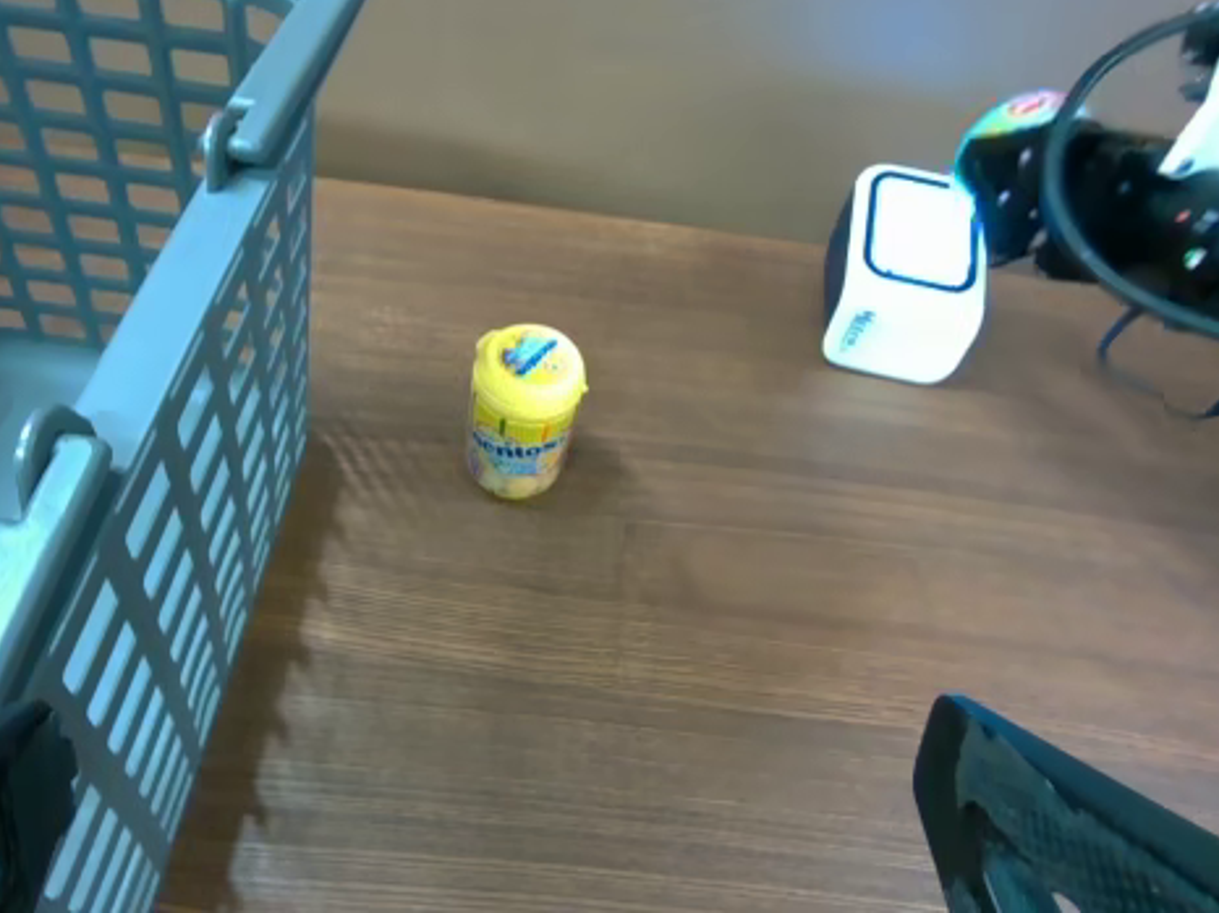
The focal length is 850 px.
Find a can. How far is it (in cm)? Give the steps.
Pixel: (527, 372)
Endpoints: (472, 408), (574, 415)
Span in the image = √((574 − 472)² + (415 − 408)²) = 102 px
Physical span ≈ 5.2 cm
Distance = focal length × physical span ÷ span in the image = 850 × 5.2 ÷ 102 = 43.3 cm
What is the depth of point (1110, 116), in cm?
57.3
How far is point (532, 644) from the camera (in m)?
0.433
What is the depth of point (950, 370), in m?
0.558
